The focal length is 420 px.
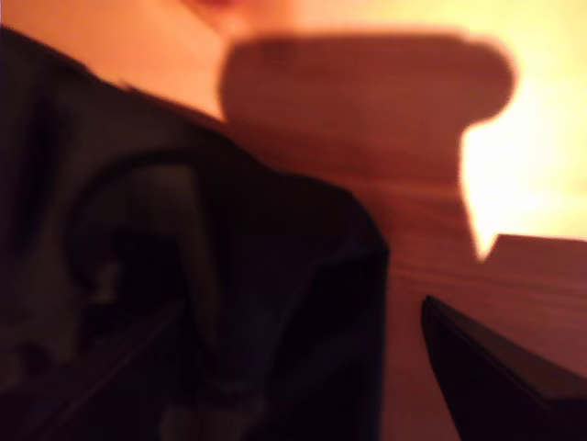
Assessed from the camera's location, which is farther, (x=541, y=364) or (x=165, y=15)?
(x=165, y=15)

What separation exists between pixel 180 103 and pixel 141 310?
0.075 meters

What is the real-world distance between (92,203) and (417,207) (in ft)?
0.369

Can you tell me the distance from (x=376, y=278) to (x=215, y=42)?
9.5 cm

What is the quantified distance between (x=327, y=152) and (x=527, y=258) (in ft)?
0.223

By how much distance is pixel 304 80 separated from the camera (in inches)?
5.25

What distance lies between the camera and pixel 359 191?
5.31 inches

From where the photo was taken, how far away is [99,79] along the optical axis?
15.4cm

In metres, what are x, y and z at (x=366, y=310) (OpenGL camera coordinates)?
(0.022, -0.030, -0.138)

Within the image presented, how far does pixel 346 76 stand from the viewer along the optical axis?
0.129 metres

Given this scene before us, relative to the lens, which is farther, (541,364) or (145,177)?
(145,177)

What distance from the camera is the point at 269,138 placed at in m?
0.140

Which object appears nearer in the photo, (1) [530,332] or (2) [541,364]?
(2) [541,364]

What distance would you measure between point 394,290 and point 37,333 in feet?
0.466

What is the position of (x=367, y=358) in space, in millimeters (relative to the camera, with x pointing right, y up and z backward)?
(23, -47, -141)

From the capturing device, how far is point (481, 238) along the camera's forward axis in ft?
0.416

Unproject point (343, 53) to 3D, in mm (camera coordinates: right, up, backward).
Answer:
(14, 51, -128)

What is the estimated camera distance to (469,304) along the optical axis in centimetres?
13.2

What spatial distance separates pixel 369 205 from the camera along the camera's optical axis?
0.135 m

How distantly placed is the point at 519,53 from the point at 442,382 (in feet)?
0.306

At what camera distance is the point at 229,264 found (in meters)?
0.133
